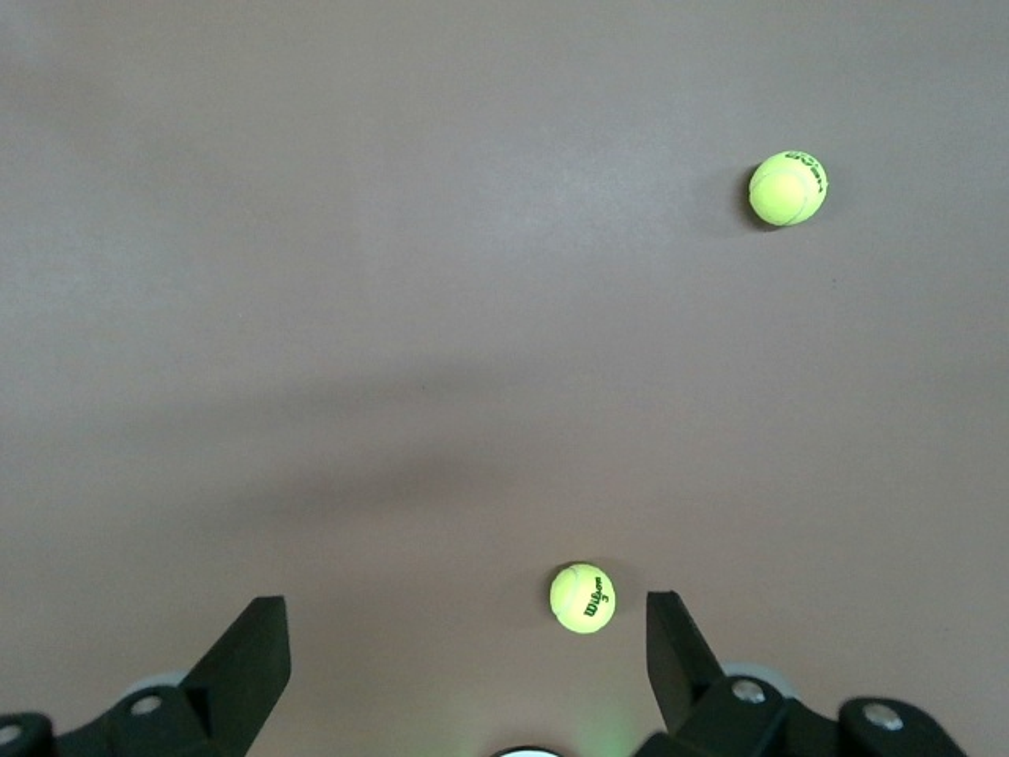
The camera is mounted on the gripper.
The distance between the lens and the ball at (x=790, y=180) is 21.5 inches.
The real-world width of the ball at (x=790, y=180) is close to 2.6 inches.
